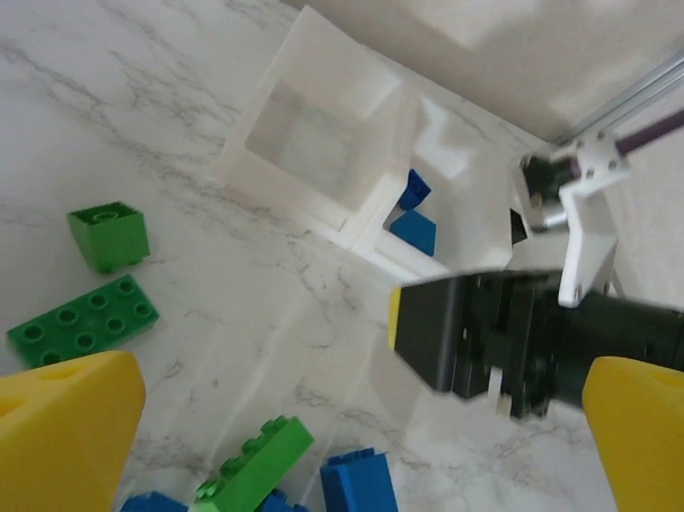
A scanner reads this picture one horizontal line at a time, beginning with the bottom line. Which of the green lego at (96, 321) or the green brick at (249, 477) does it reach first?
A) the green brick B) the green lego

A

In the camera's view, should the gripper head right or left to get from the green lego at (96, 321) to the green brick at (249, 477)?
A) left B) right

B

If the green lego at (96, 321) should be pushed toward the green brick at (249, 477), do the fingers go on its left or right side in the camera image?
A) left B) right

A

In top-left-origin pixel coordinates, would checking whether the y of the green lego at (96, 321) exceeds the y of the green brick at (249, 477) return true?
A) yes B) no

B

